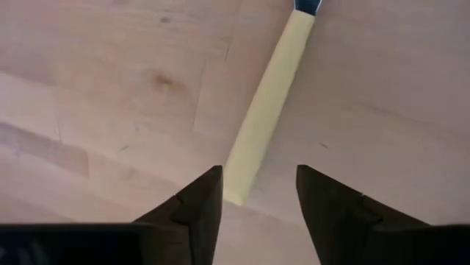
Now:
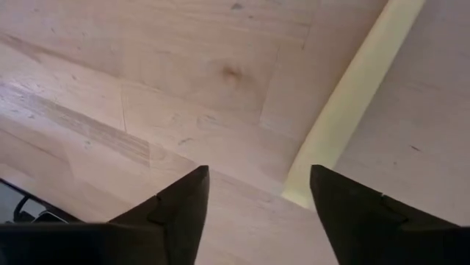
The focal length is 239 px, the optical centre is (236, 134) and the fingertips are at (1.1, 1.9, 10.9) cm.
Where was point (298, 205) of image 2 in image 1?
[230, 202]
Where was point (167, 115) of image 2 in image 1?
[103, 124]
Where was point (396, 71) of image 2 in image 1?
[301, 80]
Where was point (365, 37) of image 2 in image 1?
[274, 50]
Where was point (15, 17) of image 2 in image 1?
out of view
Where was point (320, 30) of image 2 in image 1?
[238, 43]
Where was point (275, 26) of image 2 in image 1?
[201, 39]
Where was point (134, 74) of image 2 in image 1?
[67, 83]
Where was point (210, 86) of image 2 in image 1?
[144, 94]
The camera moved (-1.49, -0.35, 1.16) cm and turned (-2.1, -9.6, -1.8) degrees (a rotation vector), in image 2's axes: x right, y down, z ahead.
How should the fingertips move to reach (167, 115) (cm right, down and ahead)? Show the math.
Match in image 1: (103, 124)
Lens distortion: small
Corrected for the turn = (103, 124) rotated by (2.1, 9.6, 1.8) degrees = (152, 113)
Parallax in x = 152 − 167 = -15 px
Pixels from centre = 152 − 236 = -84 px
Depth = (focal length × move right − pixels from centre × move ahead) / parallax = (239 × (-1.49) − (-84) × 1.16) / (-15) = (-356.11 − (-97.44)) / (-15) = -258.67 / (-15) = 17.2 cm
Right of the camera = (x − centre x) × depth / focal length = (167 − 236) × 17.2 / 239 = -5.0 cm
Down from the camera = (y − centre y) × depth / focal length = (115 − 134) × 17.2 / 239 = -1.4 cm
Offset = (right, down, depth) − fingertips = (-5.0, -1.4, 17.2) − (1.1, 1.9, 10.9) = (-6.1, -3.3, 6.3) cm
Between the fingers? no
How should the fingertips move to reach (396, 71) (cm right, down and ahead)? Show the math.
Match in image 1: (301, 80)
Lens distortion: small
Corrected for the turn = (301, 80) rotated by (2.1, 9.6, 1.8) degrees = (349, 70)
Parallax in x = 349 − 396 = -47 px
Pixels from centre = 349 − 236 = 113 px
Depth = (focal length × move right − pixels from centre × move ahead) / parallax = (239 × (-1.49) − 113 × 1.16) / (-47) = (-356.11 − 131.08) / (-47) = -487.19 / (-47) = 10.4 cm
Right of the camera = (x − centre x) × depth / focal length = (396 − 236) × 10.4 / 239 = 7.0 cm
Down from the camera = (y − centre y) × depth / focal length = (71 − 134) × 10.4 / 239 = -2.7 cm
Offset = (right, down, depth) − fingertips = (7.0, -2.7, 10.4) − (1.1, 1.9, 10.9) = (5.9, -4.6, -0.5) cm
Between the fingers? no
